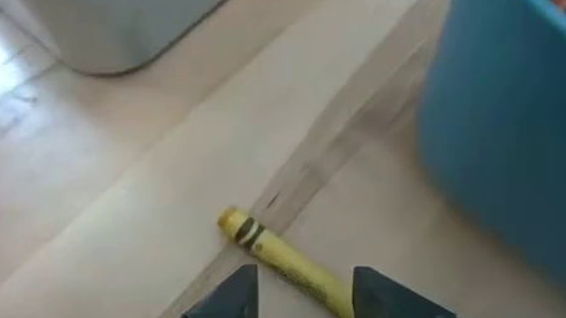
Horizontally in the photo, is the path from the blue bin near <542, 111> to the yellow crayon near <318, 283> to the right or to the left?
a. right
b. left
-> b
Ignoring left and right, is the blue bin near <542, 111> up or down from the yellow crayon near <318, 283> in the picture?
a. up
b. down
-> a
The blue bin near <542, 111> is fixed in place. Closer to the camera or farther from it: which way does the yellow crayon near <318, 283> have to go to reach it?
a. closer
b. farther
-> a
